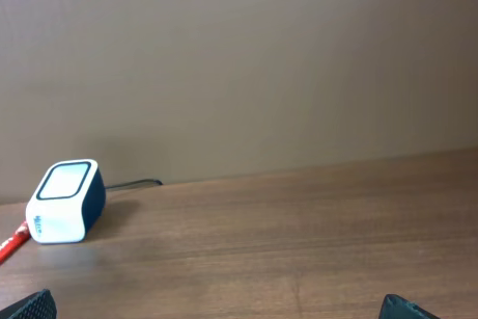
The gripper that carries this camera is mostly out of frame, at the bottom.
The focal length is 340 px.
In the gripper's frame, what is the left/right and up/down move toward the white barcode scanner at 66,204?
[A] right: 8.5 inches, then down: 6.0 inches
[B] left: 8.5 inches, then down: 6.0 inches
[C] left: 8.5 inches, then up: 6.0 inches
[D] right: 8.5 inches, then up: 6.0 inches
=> B
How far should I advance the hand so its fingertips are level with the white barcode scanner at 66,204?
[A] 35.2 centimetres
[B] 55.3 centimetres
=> A
